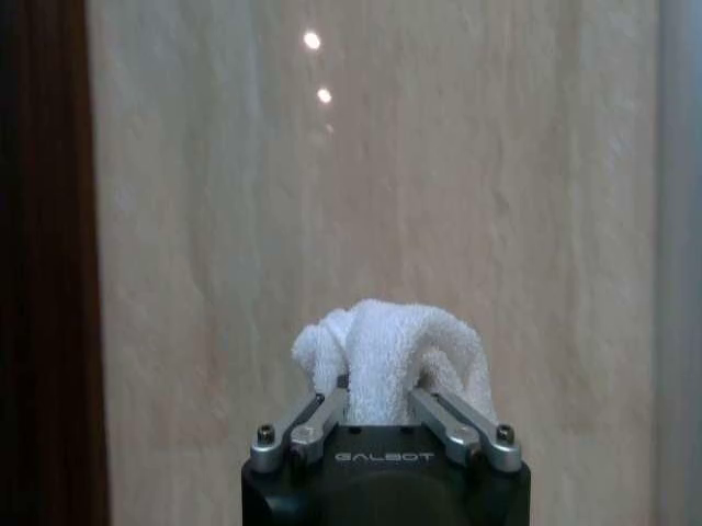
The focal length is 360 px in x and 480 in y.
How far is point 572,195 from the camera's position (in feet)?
1.245

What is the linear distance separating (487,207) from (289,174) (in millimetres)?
215

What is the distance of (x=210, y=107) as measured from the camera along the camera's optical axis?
34.0 cm

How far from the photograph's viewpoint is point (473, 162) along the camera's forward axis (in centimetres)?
39.0

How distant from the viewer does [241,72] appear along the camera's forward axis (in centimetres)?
34.4

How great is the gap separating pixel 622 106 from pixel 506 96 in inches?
4.24

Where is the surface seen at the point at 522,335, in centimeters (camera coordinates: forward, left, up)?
(38.9, -18.2, -5.7)

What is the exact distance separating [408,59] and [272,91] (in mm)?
142

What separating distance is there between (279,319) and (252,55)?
0.193m

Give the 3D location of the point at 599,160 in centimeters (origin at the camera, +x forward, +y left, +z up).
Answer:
(36.4, -24.8, 8.0)

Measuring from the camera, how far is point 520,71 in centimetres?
38.5

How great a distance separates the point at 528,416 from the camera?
388 mm

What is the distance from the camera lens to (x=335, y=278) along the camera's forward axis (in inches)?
14.94

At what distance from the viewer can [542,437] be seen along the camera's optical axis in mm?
386

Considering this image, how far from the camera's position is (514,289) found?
0.390 m

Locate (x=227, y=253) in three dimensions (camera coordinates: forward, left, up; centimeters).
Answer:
(35.3, 12.6, 0.9)

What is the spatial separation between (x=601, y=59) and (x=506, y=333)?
0.761ft

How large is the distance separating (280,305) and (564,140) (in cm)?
32.8
